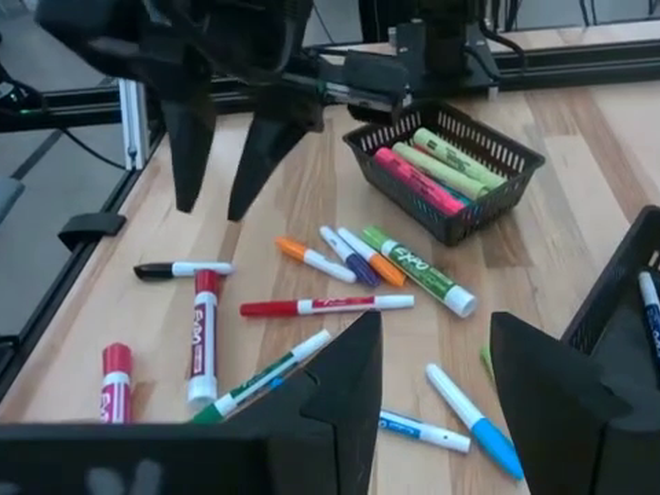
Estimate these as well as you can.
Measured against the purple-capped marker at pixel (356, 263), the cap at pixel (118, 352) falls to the left in the image.
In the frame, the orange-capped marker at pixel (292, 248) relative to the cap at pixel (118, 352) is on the right.
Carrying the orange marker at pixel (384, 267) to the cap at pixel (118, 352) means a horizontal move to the left in the frame.
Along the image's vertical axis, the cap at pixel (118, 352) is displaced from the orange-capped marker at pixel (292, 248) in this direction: down.
